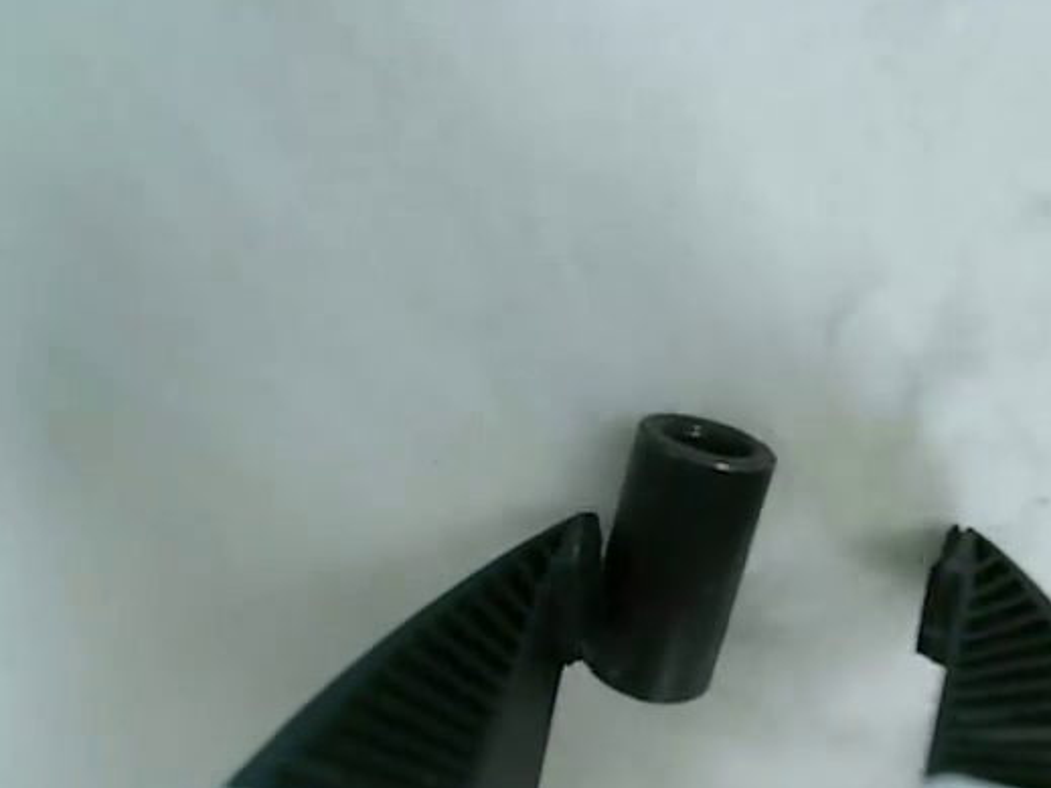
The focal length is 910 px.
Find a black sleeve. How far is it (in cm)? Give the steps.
Position in the image: (683, 560)
Endpoints: (632, 696), (714, 422)
Size in pixels = sqrt((714 - 632)^2 + (696 - 422)^2) = 286 px
Physical size ≈ 4.2 cm
Distance = focal length * physical size / size in pixels = 910 * 4.2 / 286 = 13.4 cm
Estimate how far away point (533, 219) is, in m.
0.138
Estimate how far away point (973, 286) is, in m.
0.136
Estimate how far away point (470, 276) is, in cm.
14.2
